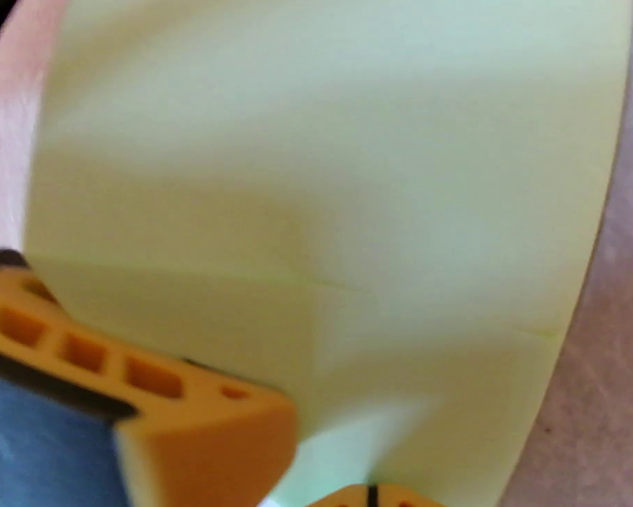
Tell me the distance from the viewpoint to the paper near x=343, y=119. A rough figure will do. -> 8 centimetres
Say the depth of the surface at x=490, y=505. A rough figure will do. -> 8 centimetres
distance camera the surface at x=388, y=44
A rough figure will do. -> 8 centimetres
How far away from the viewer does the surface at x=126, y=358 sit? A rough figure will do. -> 7 centimetres
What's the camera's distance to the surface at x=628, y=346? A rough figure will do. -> 7 centimetres
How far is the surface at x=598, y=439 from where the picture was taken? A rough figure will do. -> 7 centimetres
